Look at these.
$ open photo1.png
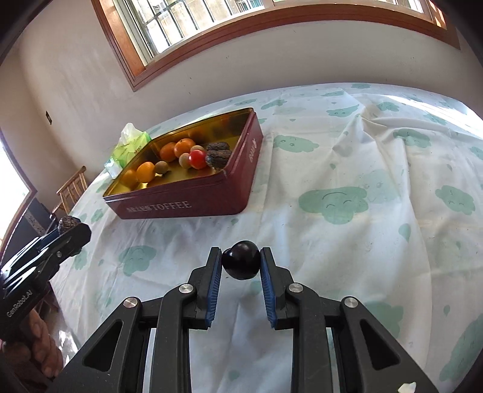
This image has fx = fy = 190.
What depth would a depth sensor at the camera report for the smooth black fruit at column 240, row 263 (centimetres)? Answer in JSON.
{"answer_cm": 10.9}
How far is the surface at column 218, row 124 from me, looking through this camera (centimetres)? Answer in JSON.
{"answer_cm": 30.0}
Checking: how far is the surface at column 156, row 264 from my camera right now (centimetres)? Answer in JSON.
{"answer_cm": 17.7}
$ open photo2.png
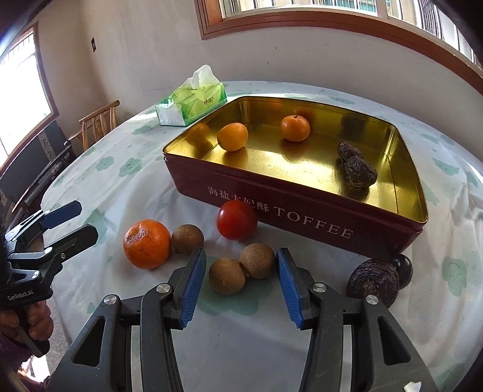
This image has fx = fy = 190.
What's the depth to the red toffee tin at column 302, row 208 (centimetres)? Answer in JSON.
{"answer_cm": 12.1}
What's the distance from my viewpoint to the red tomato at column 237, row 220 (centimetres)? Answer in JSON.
{"answer_cm": 13.3}
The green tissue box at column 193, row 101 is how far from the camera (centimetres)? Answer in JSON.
{"answer_cm": 30.3}
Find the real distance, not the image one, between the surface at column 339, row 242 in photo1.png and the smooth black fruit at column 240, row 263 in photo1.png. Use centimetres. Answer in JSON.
{"answer_cm": 8.0}
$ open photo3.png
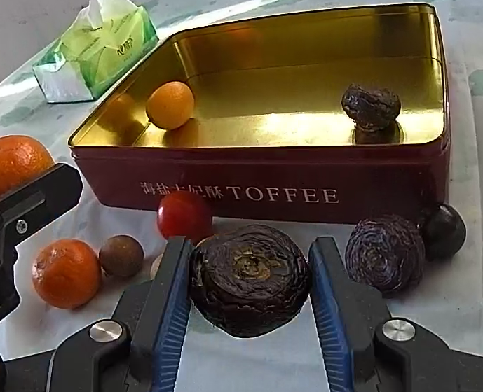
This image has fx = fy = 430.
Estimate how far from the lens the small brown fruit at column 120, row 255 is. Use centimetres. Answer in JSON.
{"answer_cm": 23.1}
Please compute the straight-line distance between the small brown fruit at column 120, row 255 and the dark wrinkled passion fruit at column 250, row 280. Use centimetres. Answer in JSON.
{"answer_cm": 13.9}
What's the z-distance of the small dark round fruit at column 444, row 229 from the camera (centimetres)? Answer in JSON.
{"answer_cm": 18.0}
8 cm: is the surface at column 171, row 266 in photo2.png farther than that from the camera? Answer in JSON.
{"answer": true}
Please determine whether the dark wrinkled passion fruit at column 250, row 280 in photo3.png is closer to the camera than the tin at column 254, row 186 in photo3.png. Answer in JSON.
{"answer": true}
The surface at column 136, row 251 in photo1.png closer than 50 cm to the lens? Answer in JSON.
{"answer": true}
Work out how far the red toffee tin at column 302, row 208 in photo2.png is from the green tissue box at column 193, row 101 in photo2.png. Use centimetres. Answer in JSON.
{"answer_cm": 29.8}
